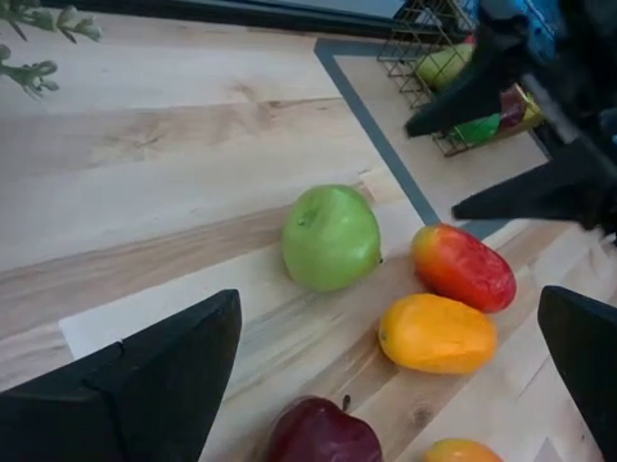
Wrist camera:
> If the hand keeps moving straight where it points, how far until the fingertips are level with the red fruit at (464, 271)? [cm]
22.6 centimetres more.
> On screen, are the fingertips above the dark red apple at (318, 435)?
Yes.
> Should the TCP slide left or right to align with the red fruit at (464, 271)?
Right.
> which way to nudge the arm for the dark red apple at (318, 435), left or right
Confirmed: left.
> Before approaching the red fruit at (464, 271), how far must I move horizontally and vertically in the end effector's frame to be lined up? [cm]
To center the red fruit at (464, 271) on the tool axis, the gripper moves 8.4 centimetres to the right and 9.4 centimetres down.
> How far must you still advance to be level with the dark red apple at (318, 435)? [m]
About 0.066 metres, forward only.
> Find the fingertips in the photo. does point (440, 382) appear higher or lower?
In the photo, point (440, 382) appears lower than the fingertips.
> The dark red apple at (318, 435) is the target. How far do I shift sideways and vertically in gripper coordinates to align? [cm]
Move the gripper 2.8 centimetres to the left and 11.1 centimetres down.
